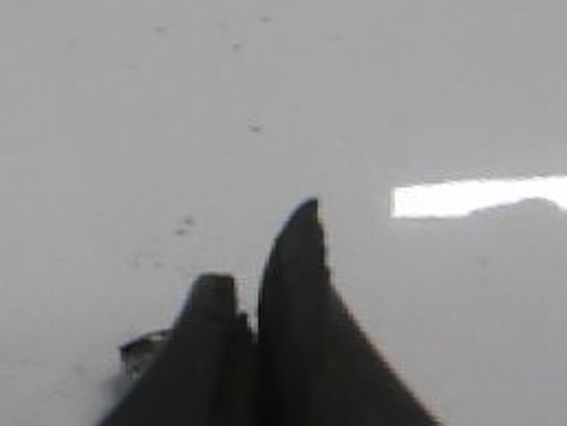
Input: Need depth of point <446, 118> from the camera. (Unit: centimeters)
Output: approx. 37.3 cm
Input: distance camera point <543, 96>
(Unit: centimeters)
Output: approx. 37.2 cm
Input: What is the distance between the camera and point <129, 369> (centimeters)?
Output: approx. 36.7 cm
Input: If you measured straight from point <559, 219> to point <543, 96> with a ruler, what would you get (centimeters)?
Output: approx. 4.2 cm
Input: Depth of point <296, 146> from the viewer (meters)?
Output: approx. 0.374 m
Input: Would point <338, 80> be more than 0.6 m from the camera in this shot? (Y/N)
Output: N
